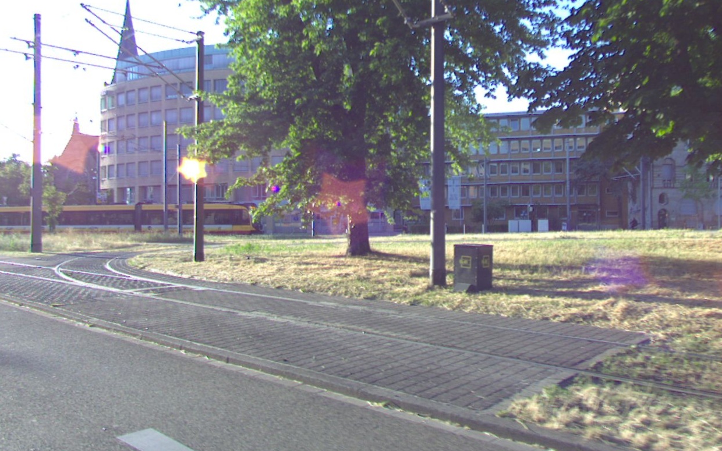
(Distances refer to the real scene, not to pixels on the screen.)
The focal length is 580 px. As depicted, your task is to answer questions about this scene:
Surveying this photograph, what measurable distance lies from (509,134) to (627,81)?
739cm

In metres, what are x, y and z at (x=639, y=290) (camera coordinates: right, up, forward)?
(4.70, -1.08, 9.55)

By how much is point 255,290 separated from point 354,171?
4396mm

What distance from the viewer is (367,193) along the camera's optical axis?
14.4 metres

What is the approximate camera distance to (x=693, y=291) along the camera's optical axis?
9.43m

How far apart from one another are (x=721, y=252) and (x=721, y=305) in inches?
306

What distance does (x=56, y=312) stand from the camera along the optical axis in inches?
407

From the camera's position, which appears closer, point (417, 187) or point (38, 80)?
point (417, 187)

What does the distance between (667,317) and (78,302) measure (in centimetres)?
1016

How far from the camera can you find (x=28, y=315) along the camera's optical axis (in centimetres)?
1038

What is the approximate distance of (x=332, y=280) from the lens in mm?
12556

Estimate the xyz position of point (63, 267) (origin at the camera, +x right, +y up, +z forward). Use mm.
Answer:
(-10221, -1396, 20895)

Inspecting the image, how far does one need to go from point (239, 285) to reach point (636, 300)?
861 cm

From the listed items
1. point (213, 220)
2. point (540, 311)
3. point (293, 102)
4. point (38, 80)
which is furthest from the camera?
point (213, 220)

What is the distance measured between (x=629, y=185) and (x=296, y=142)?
69.3m

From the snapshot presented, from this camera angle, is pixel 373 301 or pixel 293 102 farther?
pixel 293 102

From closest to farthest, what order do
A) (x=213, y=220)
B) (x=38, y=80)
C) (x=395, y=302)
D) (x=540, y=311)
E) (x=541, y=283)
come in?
(x=540, y=311) < (x=395, y=302) < (x=541, y=283) < (x=38, y=80) < (x=213, y=220)

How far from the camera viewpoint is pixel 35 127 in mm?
28958

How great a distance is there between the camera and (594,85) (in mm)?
11952

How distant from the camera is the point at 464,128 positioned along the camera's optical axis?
1993 cm

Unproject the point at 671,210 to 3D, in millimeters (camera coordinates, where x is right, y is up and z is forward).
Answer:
(39172, 1797, 70790)

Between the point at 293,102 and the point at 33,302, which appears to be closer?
the point at 33,302

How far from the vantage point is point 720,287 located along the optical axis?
374 inches
